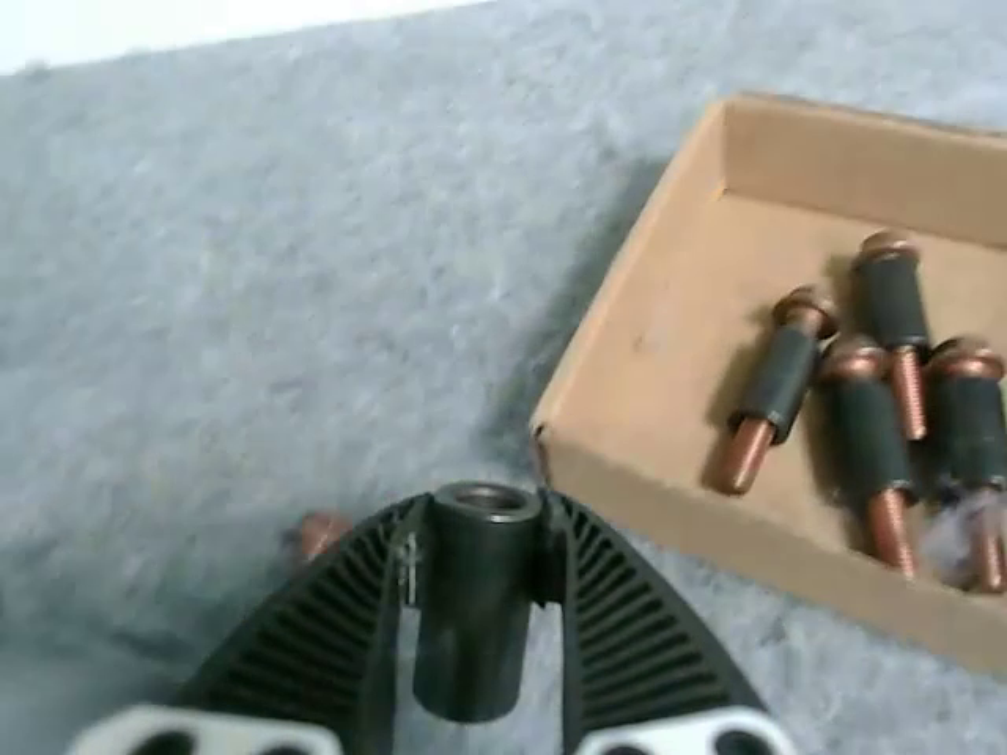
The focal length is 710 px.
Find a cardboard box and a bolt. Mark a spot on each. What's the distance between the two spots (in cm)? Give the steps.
Cardboard box: pixel (767, 200), depth ~ 26.8 cm
Bolt: pixel (806, 318), depth ~ 21.7 cm
Difference in the image plane ~ 4.9 cm
Depth difference = 26.8 - 21.7 = 5.1 cm
Straight-line distance = sqrt(difference in the image plane**2 + depth difference**2) = sqrt(4.9**2 + 5.1**2) = 7.1 cm
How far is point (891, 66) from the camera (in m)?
0.316
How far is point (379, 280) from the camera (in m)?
0.275
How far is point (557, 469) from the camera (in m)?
0.188
